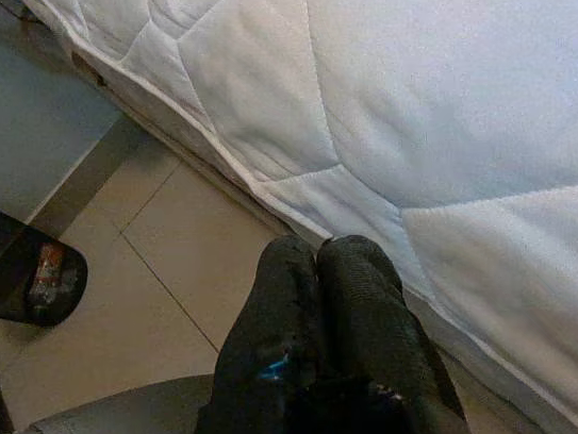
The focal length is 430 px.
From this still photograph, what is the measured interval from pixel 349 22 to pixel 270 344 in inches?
6.06

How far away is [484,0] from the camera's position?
0.477ft

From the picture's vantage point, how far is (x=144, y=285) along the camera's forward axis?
91.8 centimetres

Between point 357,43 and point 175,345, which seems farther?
point 175,345

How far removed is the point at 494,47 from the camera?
14.2 centimetres

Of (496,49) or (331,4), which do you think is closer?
(496,49)

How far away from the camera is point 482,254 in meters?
0.160

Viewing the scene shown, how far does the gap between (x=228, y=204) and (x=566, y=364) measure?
770mm

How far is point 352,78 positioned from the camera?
0.176 m

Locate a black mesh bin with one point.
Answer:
(5,268)

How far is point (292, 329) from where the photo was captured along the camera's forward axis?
2.45 inches

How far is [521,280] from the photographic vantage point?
0.152 meters

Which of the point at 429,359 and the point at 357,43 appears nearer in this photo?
the point at 429,359

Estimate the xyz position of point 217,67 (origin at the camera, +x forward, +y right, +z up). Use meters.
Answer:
(0.243, -0.041, 0.085)

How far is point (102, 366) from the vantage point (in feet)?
2.954

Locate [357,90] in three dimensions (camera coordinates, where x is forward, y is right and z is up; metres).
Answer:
(0.175, 0.028, 0.052)

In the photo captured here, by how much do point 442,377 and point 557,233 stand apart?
0.101 metres

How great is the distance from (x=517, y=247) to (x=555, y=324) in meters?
0.032
